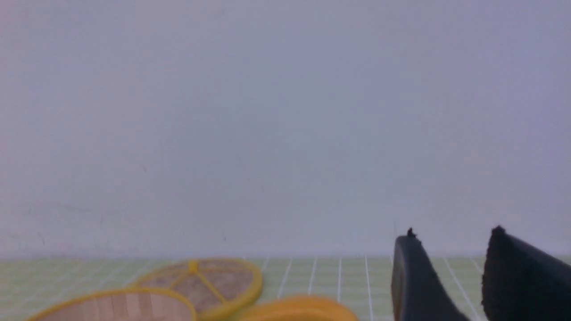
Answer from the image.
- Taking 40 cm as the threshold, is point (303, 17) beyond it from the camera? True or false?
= True
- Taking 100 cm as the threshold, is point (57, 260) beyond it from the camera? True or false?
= False
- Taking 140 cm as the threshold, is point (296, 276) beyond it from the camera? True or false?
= False
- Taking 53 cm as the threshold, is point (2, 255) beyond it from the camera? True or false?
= True
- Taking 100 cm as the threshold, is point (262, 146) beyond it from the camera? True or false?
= False
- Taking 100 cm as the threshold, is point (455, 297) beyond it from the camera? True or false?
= False
